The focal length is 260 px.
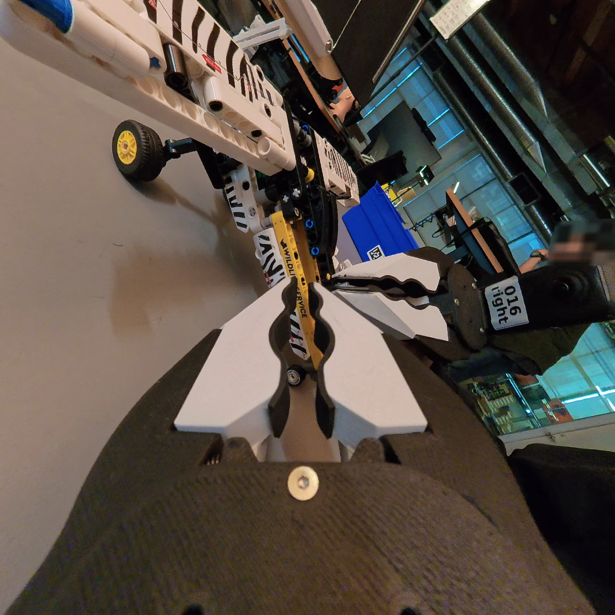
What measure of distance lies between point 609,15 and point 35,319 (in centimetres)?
478.7

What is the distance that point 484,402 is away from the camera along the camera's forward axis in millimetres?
4434

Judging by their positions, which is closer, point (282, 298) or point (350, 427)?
point (350, 427)

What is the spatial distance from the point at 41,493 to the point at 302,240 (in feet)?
0.498

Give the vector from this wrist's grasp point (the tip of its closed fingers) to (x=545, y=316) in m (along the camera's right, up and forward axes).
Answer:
(0.171, -0.021, 0.033)

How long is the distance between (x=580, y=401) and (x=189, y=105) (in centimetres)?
652.0

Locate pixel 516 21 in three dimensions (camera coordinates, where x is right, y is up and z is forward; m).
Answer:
(2.891, 3.944, 3.563)

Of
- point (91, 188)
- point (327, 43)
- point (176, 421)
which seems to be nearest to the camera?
point (176, 421)

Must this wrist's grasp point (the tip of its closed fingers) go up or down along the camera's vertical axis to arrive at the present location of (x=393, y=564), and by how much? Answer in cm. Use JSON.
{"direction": "down", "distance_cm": 5.5}

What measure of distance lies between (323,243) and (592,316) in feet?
0.575

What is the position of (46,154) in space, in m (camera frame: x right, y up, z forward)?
(-0.128, 0.075, 0.127)

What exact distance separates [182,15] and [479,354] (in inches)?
90.13

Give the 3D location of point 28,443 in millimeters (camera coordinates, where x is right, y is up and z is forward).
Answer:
(-87, -42, 80)

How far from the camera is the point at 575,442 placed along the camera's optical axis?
2.789m

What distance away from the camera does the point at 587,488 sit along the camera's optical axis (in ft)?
0.834

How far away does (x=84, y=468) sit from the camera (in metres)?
0.087

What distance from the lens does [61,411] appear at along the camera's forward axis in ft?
0.294

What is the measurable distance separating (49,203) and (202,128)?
8.5 cm

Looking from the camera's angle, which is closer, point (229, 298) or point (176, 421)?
point (176, 421)

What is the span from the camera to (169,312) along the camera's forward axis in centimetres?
14.0

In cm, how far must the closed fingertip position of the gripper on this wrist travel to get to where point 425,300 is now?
11.7

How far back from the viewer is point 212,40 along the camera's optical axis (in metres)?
0.092

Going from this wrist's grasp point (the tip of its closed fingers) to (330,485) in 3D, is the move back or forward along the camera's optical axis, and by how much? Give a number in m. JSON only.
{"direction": "back", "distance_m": 0.103}

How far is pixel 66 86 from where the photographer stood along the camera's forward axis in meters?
0.156

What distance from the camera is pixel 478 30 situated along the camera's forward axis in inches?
153.52

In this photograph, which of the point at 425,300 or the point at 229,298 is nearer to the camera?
the point at 229,298

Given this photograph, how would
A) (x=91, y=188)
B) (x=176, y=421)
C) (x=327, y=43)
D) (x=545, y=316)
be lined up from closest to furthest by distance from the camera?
(x=176, y=421)
(x=91, y=188)
(x=545, y=316)
(x=327, y=43)
